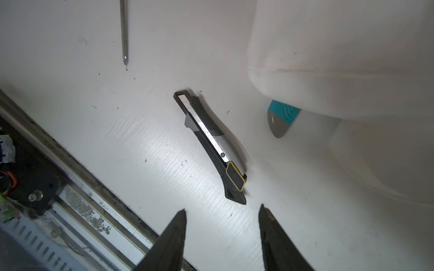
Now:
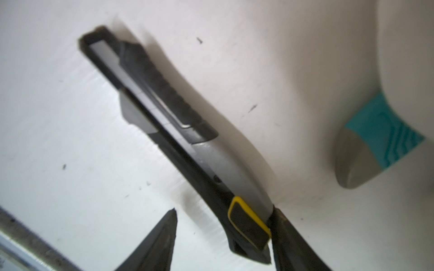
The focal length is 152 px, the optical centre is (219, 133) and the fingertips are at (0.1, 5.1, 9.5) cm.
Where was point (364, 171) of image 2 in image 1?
[281, 127]
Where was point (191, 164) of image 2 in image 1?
[211, 147]
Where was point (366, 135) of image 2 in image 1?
[276, 112]
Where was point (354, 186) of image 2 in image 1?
[281, 136]
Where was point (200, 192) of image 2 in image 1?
[213, 161]
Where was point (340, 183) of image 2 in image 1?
[275, 136]
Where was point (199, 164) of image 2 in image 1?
[215, 147]
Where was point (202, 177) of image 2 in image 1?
[215, 153]
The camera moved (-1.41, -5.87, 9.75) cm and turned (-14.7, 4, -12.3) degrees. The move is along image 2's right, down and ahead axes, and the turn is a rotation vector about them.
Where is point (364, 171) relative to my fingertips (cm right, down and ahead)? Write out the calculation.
Match in image 1: (281, 127)
Lens distortion: small
Corrected for the turn = (281, 127) rotated by (14.7, -4, 12.3) degrees = (275, 100)
Parallax in x = 275 - 364 = -89 px
Pixels from centre = 275 - 219 = 56 px
Depth = (focal length * move right - pixels from centre * move ahead) / parallax = (152 * (-1.41) - 56 * 9.75) / (-89) = (-214.32 - 546) / (-89) = -760.32 / (-89) = 8.5 cm
Right of the camera = (x - centre x) * depth / focal length = (364 - 219) * 8.5 / 152 = 8.1 cm
Down from the camera = (y - centre y) * depth / focal length = (171 - 133) * 8.5 / 152 = 2.1 cm
From the fingertips = (right, down, depth) - fingertips = (8.1, 2.1, 8.5) - (0.1, 5.1, 9.5) = (8.0, -3.0, -1.0) cm
Would the fingertips close on that exact spot? no
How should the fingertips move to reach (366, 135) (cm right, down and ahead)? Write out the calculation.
Match in image 1: (276, 112)
Lens distortion: small
Corrected for the turn = (276, 112) rotated by (14.7, -4, 12.3) degrees = (275, 84)
Parallax in x = 275 - 366 = -91 px
Pixels from centre = 275 - 219 = 56 px
Depth = (focal length * move right - pixels from centre * move ahead) / parallax = (152 * (-1.41) - 56 * 9.75) / (-91) = (-214.32 - 546) / (-91) = -760.32 / (-91) = 8.4 cm
Right of the camera = (x - centre x) * depth / focal length = (366 - 219) * 8.4 / 152 = 8.1 cm
Down from the camera = (y - centre y) * depth / focal length = (135 - 133) * 8.4 / 152 = 0.1 cm
From the fingertips = (right, down, depth) - fingertips = (8.1, 0.1, 8.4) - (0.1, 5.1, 9.5) = (8.0, -5.0, -1.1) cm
Would the fingertips close on that exact spot? no
